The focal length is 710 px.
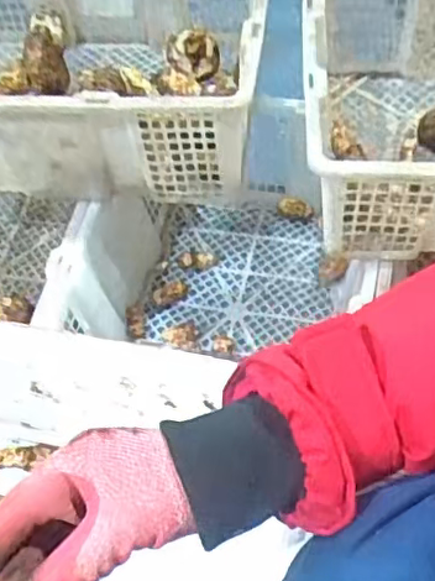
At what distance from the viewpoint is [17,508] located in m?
0.324

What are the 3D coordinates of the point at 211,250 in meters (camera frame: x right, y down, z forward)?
(-0.007, -0.053, 1.042)

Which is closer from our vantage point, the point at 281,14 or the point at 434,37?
the point at 434,37

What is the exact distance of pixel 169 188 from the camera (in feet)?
2.840

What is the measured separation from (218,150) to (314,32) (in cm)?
15.0

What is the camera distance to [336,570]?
0.313m

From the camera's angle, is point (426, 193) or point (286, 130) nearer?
point (426, 193)

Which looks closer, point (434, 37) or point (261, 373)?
point (261, 373)

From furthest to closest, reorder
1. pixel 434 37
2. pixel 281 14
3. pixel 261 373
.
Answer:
pixel 281 14 > pixel 434 37 > pixel 261 373

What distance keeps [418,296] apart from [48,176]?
0.600m

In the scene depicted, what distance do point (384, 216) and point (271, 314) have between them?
267mm

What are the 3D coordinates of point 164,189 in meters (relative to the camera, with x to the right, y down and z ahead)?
(-0.061, -0.113, 0.868)

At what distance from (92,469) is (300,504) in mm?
105

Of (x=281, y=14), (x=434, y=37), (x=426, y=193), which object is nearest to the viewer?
(x=426, y=193)

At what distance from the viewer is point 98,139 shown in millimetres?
813

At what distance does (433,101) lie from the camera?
920mm

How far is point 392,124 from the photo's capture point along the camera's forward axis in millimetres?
917

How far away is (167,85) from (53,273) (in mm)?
265

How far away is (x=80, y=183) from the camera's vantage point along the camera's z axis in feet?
2.893

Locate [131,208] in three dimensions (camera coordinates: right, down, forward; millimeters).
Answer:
(-119, -109, 1032)

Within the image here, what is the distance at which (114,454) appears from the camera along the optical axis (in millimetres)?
332

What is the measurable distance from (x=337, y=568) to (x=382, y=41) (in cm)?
75.8

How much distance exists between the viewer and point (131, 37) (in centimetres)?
106.6
